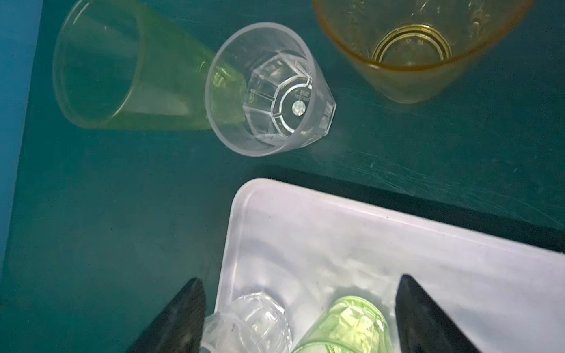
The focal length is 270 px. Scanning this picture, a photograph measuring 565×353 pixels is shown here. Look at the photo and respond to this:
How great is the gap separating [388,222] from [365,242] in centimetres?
2.5

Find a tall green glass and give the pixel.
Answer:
(106, 58)

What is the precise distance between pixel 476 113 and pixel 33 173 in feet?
1.894

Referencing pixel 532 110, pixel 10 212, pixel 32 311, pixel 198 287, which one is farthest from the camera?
pixel 10 212

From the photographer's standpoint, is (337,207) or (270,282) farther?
(270,282)

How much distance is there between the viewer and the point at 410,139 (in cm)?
21.8

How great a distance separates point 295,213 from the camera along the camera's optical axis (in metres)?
0.259

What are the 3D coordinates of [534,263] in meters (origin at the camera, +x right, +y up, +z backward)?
(0.175, -0.056, -0.191)

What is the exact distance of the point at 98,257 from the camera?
375 millimetres

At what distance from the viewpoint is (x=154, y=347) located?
7.2 cm

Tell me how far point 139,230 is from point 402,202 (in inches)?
11.72

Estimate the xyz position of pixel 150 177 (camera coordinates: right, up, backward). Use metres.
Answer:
(-0.157, 0.001, -0.336)

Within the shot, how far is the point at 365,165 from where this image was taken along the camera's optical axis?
0.234 m

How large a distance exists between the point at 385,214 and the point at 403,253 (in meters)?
0.031

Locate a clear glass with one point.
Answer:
[270,92]

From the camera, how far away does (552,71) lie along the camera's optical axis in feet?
0.589

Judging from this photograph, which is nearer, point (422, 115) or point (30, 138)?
point (422, 115)

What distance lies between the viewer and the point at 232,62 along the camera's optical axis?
18.8 cm

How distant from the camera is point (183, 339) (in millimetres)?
80

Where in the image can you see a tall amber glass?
[431,4]
